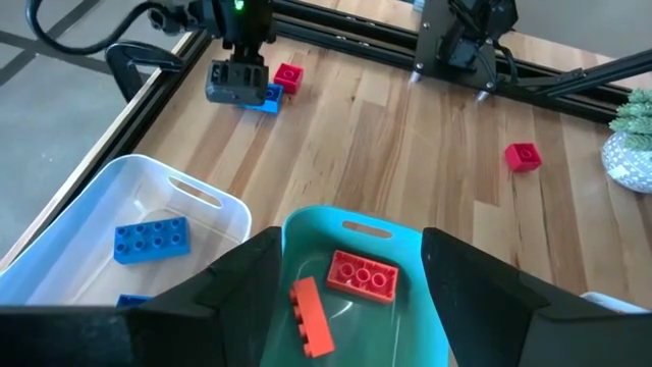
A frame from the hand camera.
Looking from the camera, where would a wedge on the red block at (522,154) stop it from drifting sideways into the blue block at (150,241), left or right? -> left
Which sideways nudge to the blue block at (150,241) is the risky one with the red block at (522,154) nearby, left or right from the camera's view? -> right
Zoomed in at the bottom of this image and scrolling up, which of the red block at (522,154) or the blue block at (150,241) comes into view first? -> the blue block
